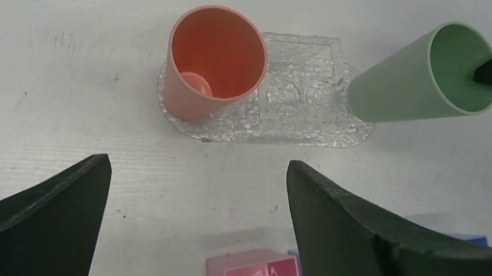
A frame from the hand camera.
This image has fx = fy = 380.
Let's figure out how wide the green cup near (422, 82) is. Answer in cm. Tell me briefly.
The breadth of the green cup near (422, 82) is about 7.4 cm.
